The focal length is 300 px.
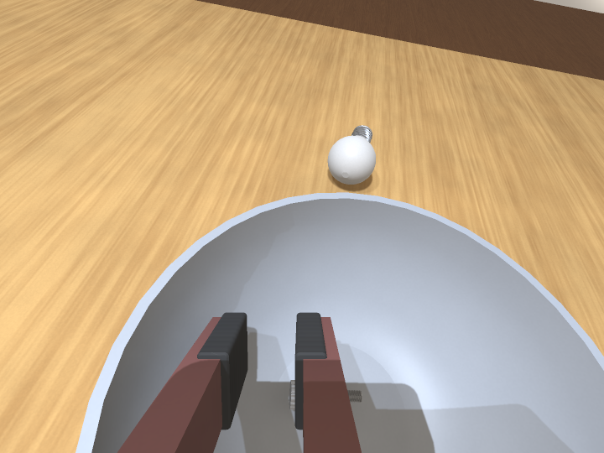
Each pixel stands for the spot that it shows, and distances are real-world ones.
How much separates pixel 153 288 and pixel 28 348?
82 mm

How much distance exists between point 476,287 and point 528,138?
21.6cm

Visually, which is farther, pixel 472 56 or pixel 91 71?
pixel 472 56

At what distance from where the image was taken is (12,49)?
248 millimetres

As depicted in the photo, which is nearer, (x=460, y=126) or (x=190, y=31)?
(x=460, y=126)

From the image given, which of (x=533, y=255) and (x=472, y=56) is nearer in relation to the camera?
(x=533, y=255)

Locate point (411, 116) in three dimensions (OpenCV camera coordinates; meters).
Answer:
(0.094, -0.095, 0.256)

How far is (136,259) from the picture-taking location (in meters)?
0.145

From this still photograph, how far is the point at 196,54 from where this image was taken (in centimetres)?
28.0

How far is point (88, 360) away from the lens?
117 millimetres

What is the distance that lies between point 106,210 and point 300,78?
0.201 metres

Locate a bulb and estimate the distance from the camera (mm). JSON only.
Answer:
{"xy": [352, 157], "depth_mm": 172}

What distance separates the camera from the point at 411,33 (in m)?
2.287

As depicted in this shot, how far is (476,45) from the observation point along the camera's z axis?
227.9 cm

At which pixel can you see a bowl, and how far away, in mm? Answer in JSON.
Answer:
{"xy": [398, 327], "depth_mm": 129}

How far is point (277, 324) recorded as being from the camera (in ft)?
0.408

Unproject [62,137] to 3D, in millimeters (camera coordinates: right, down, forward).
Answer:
(-154, -57, 191)

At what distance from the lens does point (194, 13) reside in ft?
1.110

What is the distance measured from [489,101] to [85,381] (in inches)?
14.42
